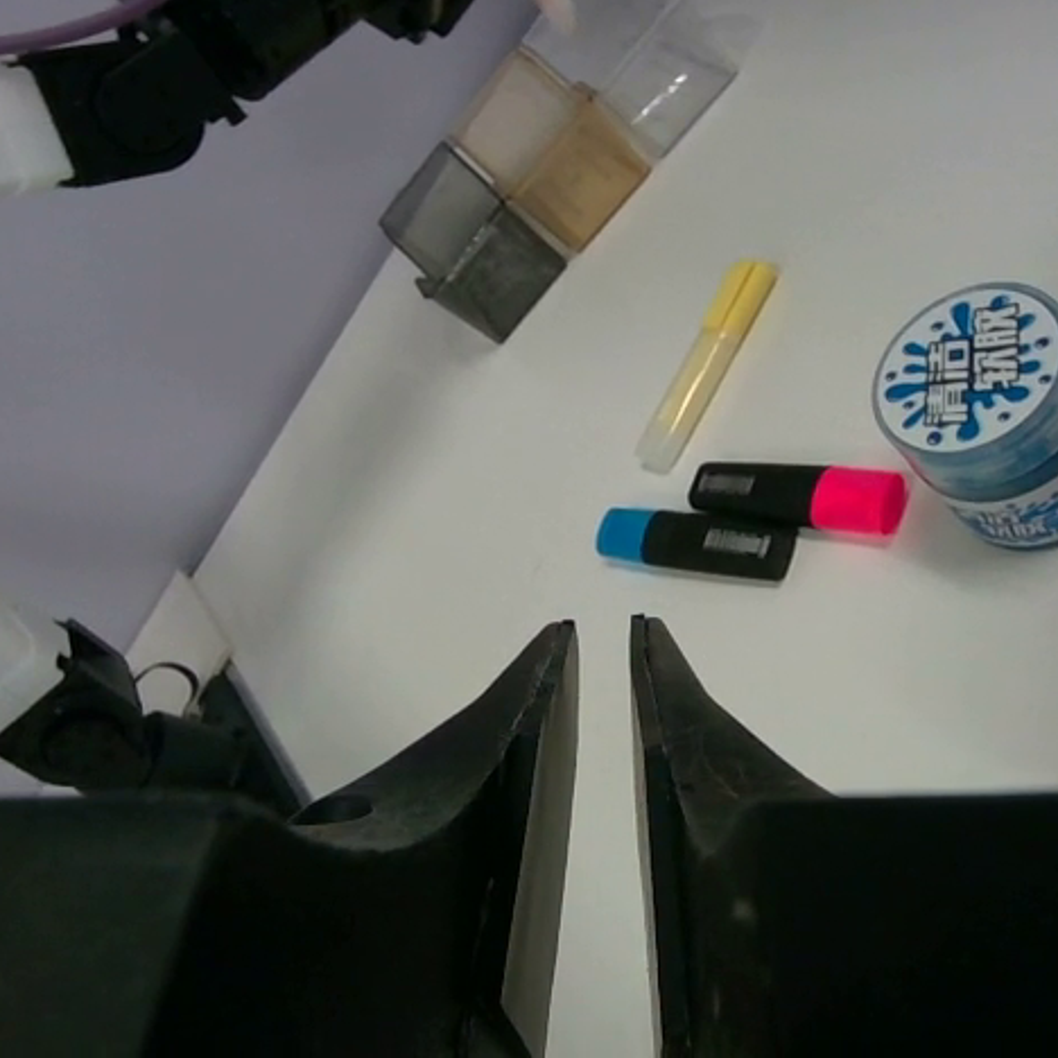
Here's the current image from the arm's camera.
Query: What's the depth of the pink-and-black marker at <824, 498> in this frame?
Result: Estimated at 35.6 centimeters.
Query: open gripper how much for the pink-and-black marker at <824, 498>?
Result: My estimate is 2.5 centimeters.
